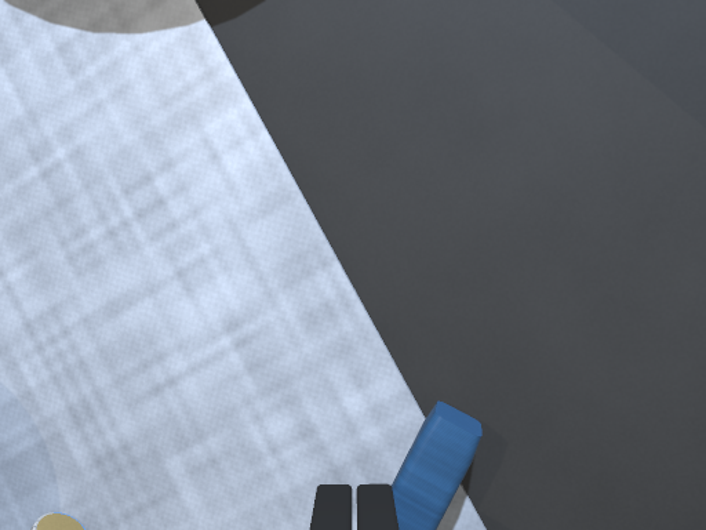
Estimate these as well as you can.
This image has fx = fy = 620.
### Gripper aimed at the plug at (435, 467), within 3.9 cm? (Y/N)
Y

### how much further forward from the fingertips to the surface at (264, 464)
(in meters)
The forward distance from the fingertips along the approach axis to the surface at (264, 464) is 0.024 m.

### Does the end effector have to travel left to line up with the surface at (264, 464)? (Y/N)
Y

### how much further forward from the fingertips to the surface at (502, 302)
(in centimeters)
The approach-axis offset between the TCP and the surface at (502, 302) is 1.3 cm.

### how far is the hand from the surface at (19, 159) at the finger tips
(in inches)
The Euclidean distance from the gripper fingertips to the surface at (19, 159) is 4.9 in.

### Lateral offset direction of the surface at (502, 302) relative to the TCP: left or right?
Compared with the jaws, the surface at (502, 302) is off to the right.

